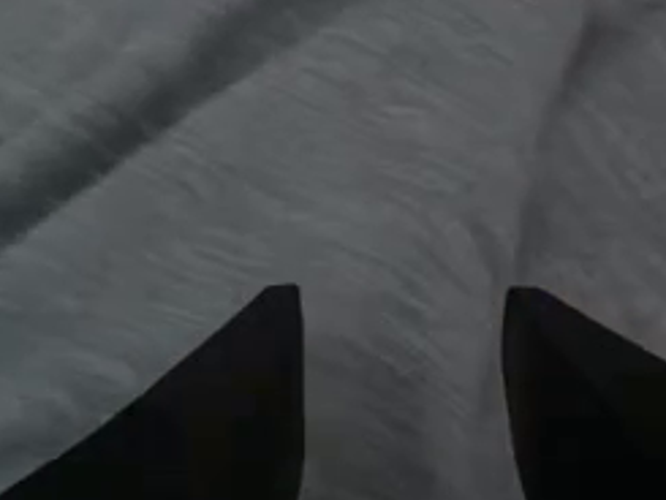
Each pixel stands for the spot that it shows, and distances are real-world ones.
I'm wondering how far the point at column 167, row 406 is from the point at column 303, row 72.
10.3 cm

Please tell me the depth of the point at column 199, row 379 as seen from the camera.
7.9 cm

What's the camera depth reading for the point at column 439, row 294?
15.3 cm

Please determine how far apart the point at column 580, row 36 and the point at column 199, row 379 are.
12.5 cm

